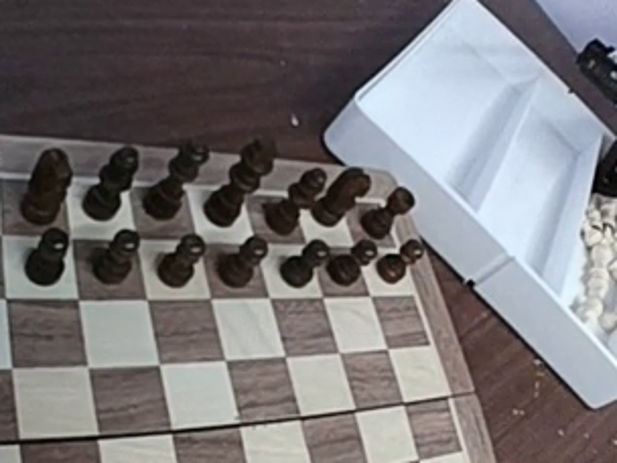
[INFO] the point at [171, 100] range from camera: 39.1 centimeters
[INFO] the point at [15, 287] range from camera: 25.6 centimeters
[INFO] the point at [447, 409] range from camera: 34.2 centimeters
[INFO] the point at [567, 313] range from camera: 41.7 centimeters
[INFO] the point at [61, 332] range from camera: 25.7 centimeters
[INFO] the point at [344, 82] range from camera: 48.8 centimeters
